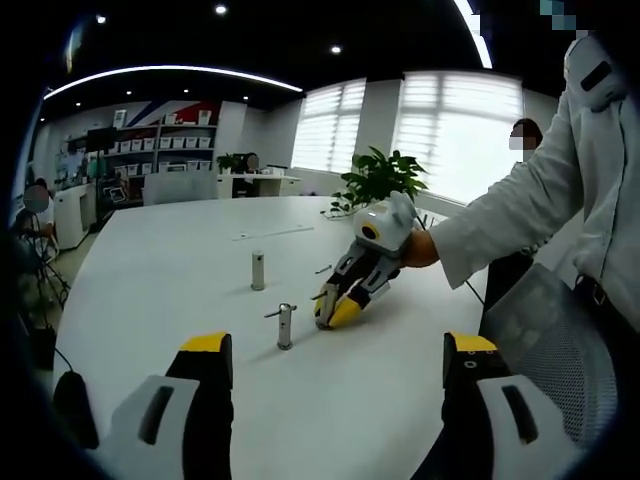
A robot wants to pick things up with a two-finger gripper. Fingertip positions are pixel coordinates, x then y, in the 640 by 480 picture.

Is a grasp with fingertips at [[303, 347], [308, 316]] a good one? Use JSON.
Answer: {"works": false, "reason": "slips"}

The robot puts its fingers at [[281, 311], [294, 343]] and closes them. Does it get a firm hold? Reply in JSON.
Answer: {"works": true}

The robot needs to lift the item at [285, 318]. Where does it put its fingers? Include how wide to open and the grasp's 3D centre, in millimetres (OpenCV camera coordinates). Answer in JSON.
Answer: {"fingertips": [[274, 319], [296, 333]], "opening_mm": 34, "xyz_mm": [-56, 94, 223]}

